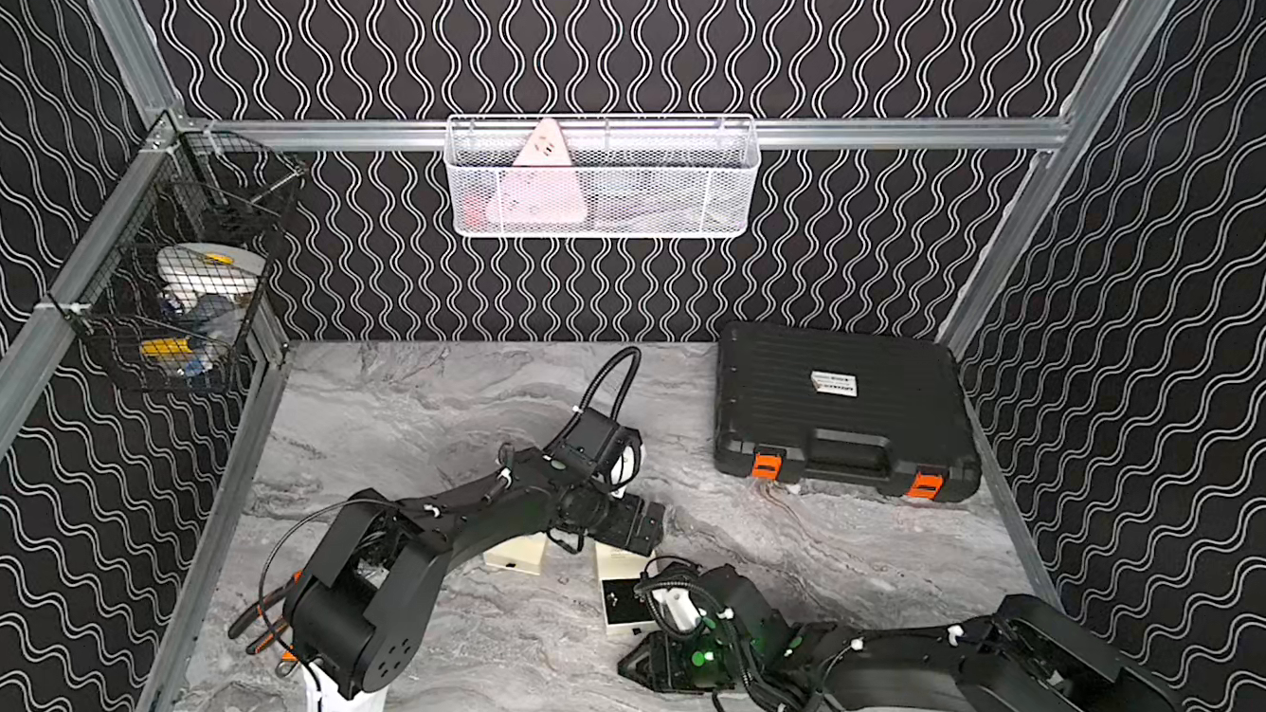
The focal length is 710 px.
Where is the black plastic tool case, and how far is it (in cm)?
(792, 405), 106.5 cm
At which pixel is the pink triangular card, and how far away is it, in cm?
(545, 188), 87.8 cm
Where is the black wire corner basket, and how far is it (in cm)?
(170, 293), 84.5 cm
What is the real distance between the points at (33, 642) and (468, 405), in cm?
62.7
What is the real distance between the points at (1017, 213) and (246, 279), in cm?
106.5
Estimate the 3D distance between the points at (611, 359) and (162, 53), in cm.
68.8
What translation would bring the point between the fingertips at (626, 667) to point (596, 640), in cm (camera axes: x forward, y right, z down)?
3.4, -3.6, -2.3
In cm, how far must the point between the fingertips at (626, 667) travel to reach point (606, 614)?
6.8
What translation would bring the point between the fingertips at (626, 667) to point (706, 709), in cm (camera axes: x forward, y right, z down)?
-1.8, 9.5, 4.4
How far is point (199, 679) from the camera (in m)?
0.873
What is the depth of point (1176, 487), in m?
0.779
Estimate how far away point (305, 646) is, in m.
0.542
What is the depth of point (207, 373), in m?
0.823
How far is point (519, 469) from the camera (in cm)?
68.6
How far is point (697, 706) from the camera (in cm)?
85.7
